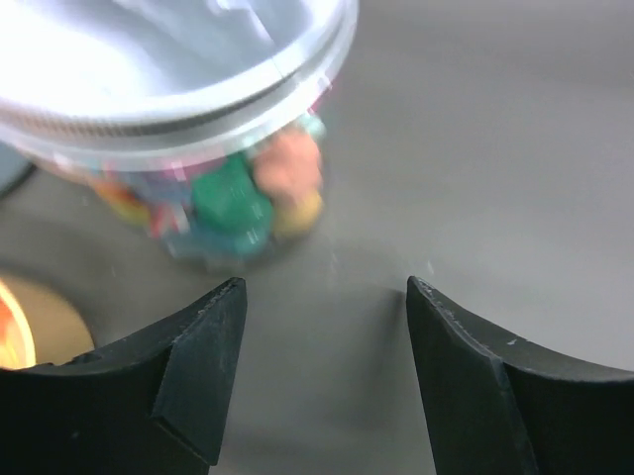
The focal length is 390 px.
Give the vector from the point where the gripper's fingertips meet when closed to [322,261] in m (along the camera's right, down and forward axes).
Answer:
(-0.001, -0.010, 0.004)

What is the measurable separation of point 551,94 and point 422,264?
0.108 meters

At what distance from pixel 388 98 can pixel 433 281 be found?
8.5 centimetres

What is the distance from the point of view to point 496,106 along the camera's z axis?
17.8 centimetres

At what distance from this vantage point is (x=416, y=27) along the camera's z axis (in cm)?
18.9

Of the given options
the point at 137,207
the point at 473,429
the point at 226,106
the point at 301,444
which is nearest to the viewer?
the point at 226,106

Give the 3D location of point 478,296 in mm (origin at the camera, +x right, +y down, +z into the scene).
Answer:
(62, 23, 152)

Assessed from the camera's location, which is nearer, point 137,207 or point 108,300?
point 137,207

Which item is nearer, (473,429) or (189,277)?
(473,429)

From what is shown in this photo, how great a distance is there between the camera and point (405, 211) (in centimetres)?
16.1

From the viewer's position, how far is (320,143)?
0.551 ft

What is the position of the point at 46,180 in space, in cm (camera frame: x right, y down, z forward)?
(-11.3, -2.4, 15.7)

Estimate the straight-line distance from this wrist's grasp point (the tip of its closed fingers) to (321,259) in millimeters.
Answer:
11

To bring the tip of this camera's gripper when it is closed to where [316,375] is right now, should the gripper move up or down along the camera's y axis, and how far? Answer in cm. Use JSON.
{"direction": "down", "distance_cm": 3.1}

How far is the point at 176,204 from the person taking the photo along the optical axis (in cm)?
10.2

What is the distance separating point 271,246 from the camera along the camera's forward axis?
0.154 metres

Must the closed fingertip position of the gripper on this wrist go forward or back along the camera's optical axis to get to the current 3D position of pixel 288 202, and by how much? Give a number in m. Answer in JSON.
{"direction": "back", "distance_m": 0.031}

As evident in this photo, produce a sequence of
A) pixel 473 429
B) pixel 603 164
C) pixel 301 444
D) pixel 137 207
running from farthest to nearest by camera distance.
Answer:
pixel 603 164 > pixel 301 444 > pixel 137 207 > pixel 473 429

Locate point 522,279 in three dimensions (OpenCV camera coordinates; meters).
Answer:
(0.081, 0.017, 0.155)

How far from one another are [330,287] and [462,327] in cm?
6.3

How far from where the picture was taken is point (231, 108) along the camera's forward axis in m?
0.061

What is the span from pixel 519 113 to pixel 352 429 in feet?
0.508

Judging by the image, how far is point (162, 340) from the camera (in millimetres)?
87

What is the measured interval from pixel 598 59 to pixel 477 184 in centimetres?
9.8

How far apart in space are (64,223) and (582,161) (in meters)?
0.222

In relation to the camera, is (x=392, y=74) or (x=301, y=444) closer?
(x=301, y=444)

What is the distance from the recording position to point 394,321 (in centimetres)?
14.8
